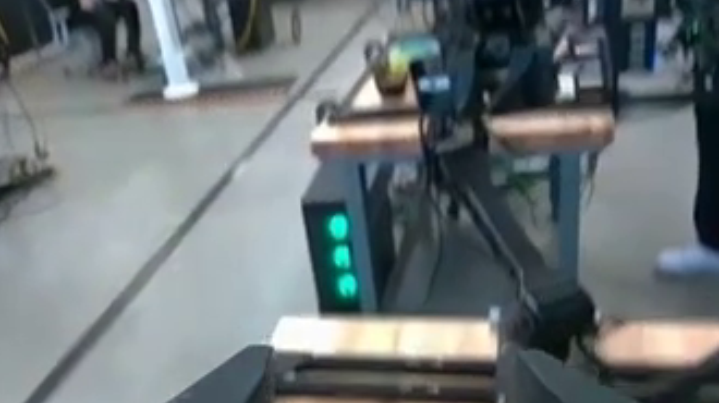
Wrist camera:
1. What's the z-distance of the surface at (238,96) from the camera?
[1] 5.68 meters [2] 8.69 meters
1
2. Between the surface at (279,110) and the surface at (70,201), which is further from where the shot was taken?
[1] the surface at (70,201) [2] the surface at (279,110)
2
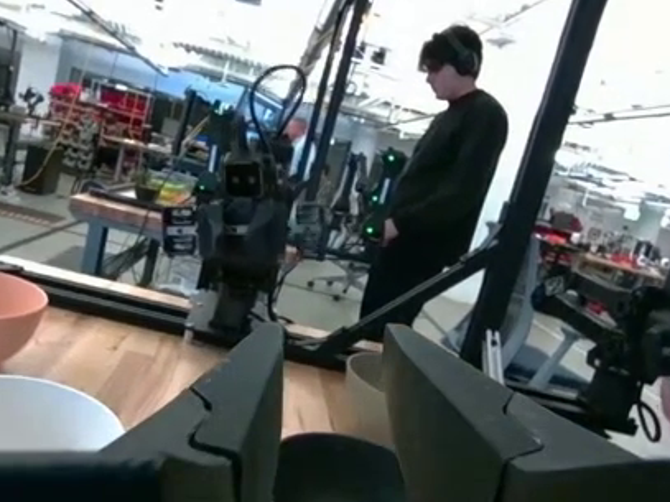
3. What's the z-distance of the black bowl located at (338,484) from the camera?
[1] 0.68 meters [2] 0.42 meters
2
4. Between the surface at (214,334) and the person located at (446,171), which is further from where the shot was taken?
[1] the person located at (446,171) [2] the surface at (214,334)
1
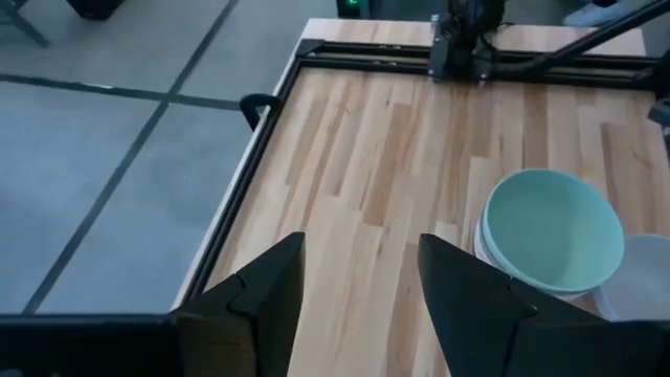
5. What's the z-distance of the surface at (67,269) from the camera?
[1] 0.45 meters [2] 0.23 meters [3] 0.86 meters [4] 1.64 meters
4
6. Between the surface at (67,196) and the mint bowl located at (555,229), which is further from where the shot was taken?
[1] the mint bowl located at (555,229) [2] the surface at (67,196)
2
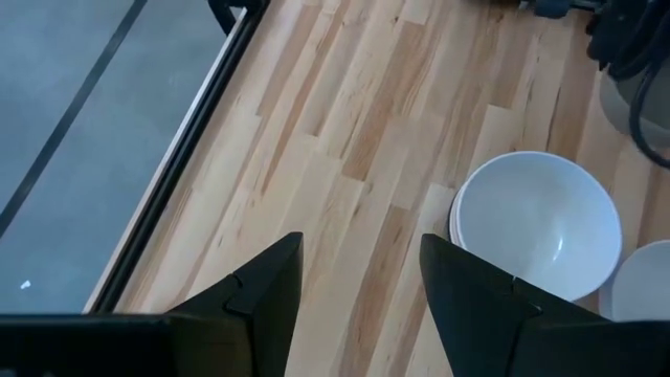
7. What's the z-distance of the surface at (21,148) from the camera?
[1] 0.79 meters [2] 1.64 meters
2
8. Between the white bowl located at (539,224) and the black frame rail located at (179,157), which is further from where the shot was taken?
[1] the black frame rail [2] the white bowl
1
